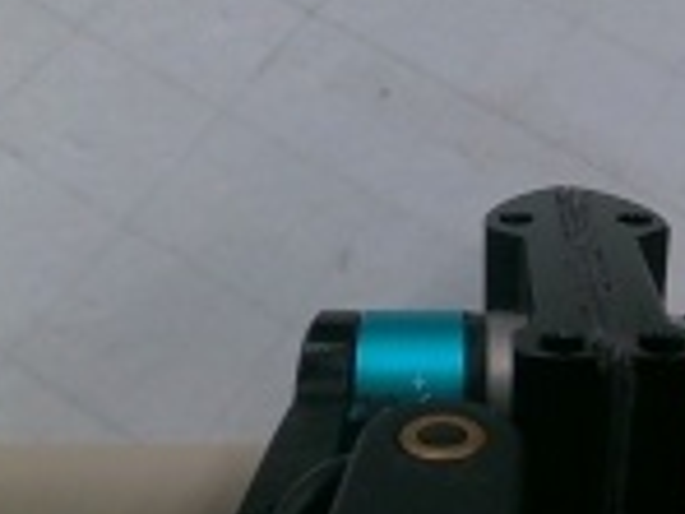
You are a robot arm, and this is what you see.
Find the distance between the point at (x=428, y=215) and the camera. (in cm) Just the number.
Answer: 12.4
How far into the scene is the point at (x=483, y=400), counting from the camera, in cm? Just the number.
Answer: 7.8
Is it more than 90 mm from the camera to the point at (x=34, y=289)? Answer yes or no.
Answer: Yes
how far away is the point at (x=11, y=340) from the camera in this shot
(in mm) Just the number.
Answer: 117
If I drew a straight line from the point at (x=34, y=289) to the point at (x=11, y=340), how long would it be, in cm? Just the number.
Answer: 0.6
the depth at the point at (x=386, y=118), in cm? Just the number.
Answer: 13.1
